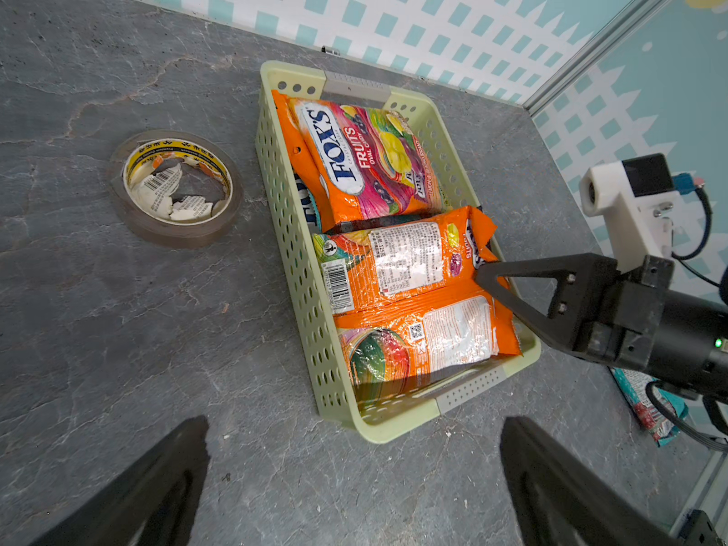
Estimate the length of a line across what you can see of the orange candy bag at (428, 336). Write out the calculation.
True size ≈ 6.8 cm
Opposite edges: (417, 295), (440, 378)
Size in pixels = √((440 - 417)² + (378 - 295)²) = 86 px
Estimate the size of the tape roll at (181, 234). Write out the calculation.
True size ≈ 9.9 cm
Opposite edges: (160, 243), (188, 133)
Size in pixels = √((188 - 160)² + (243 - 133)²) = 114 px
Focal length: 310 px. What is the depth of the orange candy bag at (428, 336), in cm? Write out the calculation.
Distance = focal length × true size / size in pixels = 310 × 6.8 / 86 = 24.5 cm
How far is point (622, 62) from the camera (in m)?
0.633
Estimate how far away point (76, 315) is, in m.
0.210
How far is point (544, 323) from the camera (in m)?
0.226
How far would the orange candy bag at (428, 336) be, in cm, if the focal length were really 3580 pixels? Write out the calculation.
Distance = focal length × true size / size in pixels = 3580 × 6.8 / 86 = 283.1 cm
